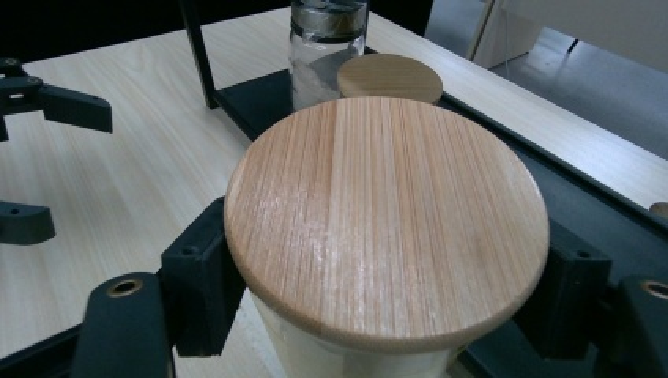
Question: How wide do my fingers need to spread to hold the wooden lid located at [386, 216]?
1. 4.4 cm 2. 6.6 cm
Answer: 2.

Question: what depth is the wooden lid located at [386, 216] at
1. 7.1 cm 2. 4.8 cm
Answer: 1.

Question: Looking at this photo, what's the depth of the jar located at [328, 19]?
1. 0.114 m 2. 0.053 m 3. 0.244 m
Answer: 3.

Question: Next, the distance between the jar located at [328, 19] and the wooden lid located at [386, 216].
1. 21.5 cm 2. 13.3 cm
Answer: 1.

